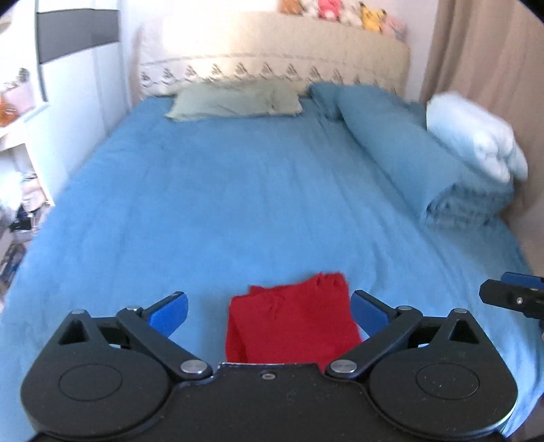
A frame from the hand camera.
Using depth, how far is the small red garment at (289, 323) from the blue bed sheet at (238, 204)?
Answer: I get 13.8 in.
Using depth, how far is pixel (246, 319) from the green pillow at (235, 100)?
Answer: It comes to 41.0 in.
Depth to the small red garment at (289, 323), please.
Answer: That's 16.6 in.
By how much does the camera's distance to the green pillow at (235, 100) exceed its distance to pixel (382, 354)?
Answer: Close to 40.2 in.
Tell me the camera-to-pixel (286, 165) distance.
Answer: Pixel (286, 165) sits about 32.1 in away.
